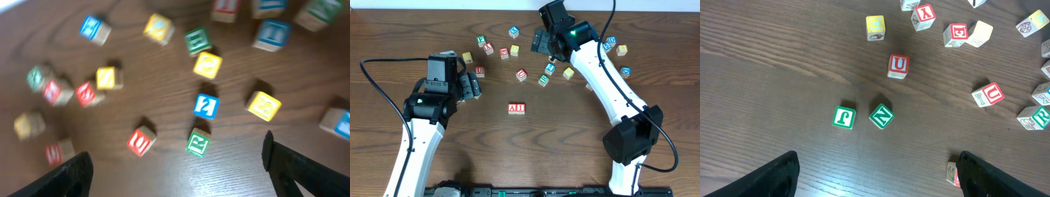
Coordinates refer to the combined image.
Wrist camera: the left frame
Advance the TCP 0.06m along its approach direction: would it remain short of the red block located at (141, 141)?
yep
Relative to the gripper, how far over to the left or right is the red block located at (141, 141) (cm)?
4.9cm left
